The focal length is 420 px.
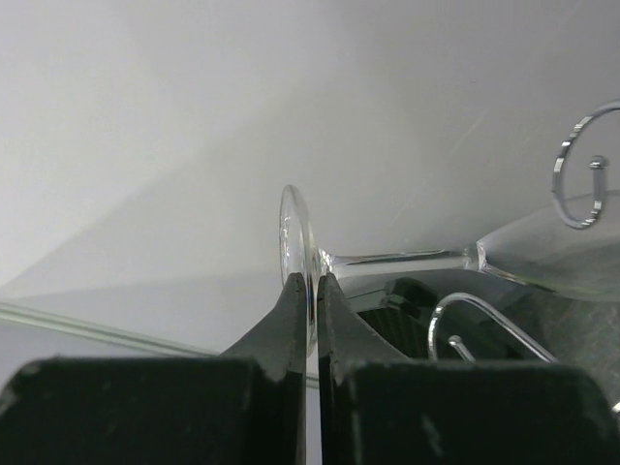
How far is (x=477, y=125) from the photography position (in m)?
0.441

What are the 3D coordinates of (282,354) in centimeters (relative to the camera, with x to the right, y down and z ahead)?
(-0.5, 2.3, 7.8)

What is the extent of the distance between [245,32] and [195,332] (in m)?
0.726

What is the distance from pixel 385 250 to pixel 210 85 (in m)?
0.345

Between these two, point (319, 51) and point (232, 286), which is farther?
point (232, 286)

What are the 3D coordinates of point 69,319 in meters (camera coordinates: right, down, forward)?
(-0.545, 0.197, 0.955)

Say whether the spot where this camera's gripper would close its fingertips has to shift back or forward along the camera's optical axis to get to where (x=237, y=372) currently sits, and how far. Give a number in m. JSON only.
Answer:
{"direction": "back", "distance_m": 0.114}

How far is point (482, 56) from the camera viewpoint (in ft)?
1.252

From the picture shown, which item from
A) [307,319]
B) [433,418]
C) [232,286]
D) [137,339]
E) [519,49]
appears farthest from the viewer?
[137,339]

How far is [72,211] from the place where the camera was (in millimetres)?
650

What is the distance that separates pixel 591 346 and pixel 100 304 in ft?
2.877

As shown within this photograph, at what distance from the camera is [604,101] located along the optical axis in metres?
0.397

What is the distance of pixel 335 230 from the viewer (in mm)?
615

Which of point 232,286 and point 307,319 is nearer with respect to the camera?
point 307,319

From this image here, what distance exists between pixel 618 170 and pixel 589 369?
235 millimetres

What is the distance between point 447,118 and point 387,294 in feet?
0.696

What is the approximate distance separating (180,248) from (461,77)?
1.637 ft

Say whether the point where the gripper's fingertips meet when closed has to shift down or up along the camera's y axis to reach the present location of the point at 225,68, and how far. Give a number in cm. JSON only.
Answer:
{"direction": "up", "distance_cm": 18.5}

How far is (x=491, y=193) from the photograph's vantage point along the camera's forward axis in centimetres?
51.3

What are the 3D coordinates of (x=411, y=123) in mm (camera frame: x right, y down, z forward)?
(110, -118, 451)

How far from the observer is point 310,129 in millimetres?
476

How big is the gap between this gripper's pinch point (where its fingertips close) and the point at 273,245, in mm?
517

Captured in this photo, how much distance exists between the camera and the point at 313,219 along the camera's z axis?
604 mm

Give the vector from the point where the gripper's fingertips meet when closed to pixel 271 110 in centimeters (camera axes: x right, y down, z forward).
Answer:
(-4.3, -15.1, 31.3)

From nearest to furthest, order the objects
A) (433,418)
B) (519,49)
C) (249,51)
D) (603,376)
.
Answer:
(433,418)
(519,49)
(249,51)
(603,376)

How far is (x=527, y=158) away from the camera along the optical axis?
0.463 m

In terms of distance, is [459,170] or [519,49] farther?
[459,170]
